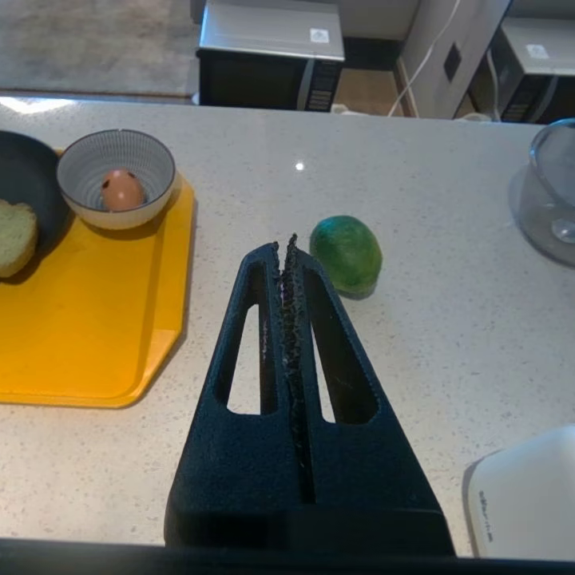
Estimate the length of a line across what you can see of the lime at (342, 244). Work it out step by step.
Real size ≈ 8.2 cm
Opposite edges: (324, 219), (374, 288)
Size in pixels = √((374 - 324)² + (288 - 219)²) = 85 px
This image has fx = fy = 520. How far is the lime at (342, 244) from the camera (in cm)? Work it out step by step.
Distance = focal length × real size / size in pixels = 520 × 8.2 / 85 = 50.2 cm
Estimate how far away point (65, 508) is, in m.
0.396
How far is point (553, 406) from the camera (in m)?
0.469
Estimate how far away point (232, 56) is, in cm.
175.5
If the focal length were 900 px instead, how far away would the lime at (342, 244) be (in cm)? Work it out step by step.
Distance = focal length × real size / size in pixels = 900 × 8.2 / 85 = 86.8 cm
